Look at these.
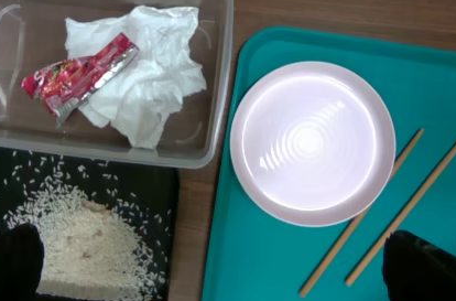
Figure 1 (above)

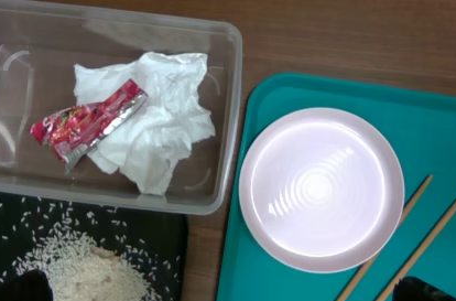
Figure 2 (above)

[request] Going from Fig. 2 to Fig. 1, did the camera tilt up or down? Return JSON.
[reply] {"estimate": "down"}
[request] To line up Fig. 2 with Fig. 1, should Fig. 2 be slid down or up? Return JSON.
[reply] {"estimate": "up"}
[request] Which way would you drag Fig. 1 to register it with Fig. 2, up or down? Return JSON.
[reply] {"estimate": "down"}
